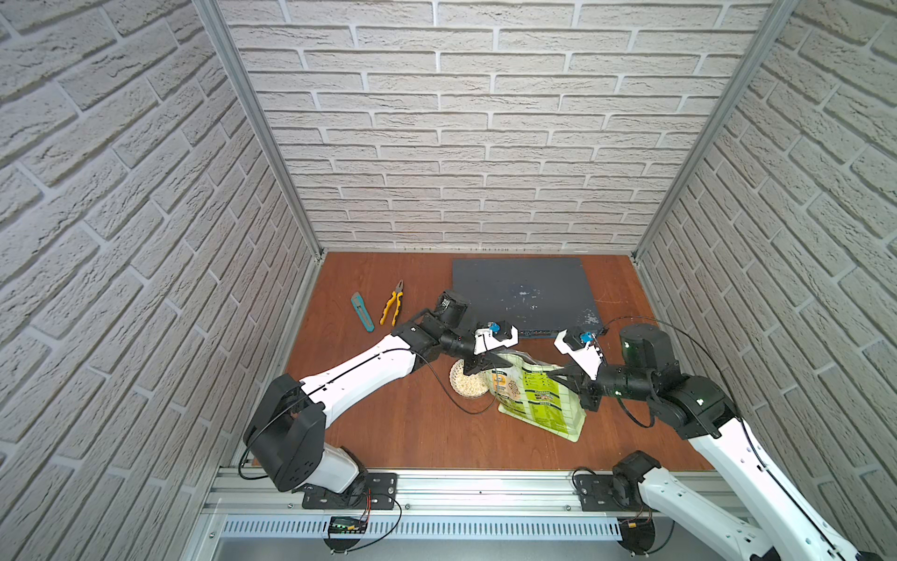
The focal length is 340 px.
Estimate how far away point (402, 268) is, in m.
1.185
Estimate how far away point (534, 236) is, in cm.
122.4
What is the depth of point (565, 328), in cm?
60.5
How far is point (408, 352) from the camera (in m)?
0.565
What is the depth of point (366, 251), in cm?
125.4
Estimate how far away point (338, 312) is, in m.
1.065
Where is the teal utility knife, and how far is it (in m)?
(357, 299), 1.084 m
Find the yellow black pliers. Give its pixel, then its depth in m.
(397, 294), 1.092 m
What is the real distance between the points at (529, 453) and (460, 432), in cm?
17.2
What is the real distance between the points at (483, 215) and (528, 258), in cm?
23.1
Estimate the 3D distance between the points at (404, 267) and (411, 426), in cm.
54.4
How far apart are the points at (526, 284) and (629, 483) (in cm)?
59.2
